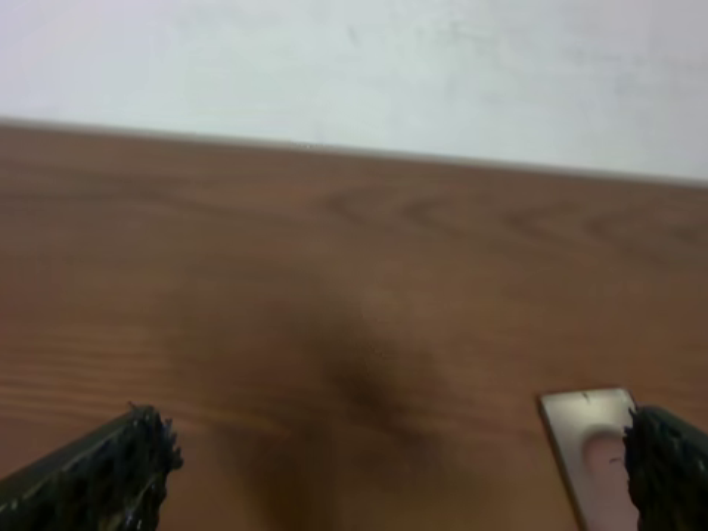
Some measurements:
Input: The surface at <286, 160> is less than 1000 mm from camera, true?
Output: Yep.
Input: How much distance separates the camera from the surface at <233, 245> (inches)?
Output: Somewhere near 18.4 in.
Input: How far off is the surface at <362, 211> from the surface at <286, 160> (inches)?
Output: Around 4.8 in, point to point.
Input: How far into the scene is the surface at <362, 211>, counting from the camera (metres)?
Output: Somewhere near 0.510 m.
